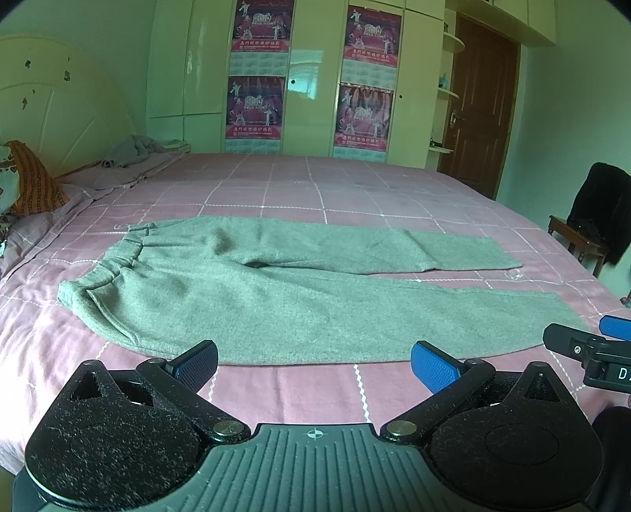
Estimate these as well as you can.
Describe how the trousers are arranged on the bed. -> They are laid out flat and unfolded, with the legs spread slightly apart.
What distance separates the bed at (316, 189) from the camera in centimeters? -> 93.7 centimetres
camera to the crumpled grey cloth at (134, 151) distance pls
[centimeters] -> 110.9 centimetres
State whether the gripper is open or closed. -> It is open.
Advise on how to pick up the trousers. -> Pinch the soft fabric gently at the waistband and lift slowly, without catching the bedspread underneath.
